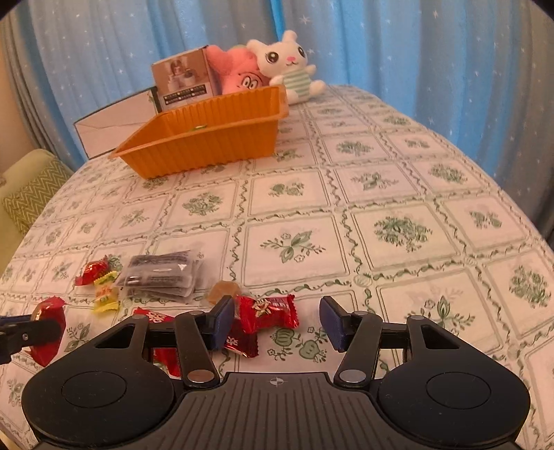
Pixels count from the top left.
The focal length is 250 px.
the small red candy at (268, 311) depth estimate:
6.3 inches
the spot at (208, 176) distance to camera:
13.7 inches
viewer distance to the spot at (105, 89):
32.1 inches
the spot at (316, 78) depth value:
26.3 inches
sensor-to-spot at (353, 66) distance:
25.8 inches
depth to the spot at (306, 246):
8.8 inches
Distance (the small red candy at (268, 311), the spot at (448, 215)):
7.8 inches
camera depth of the spot at (448, 215):
8.6 inches
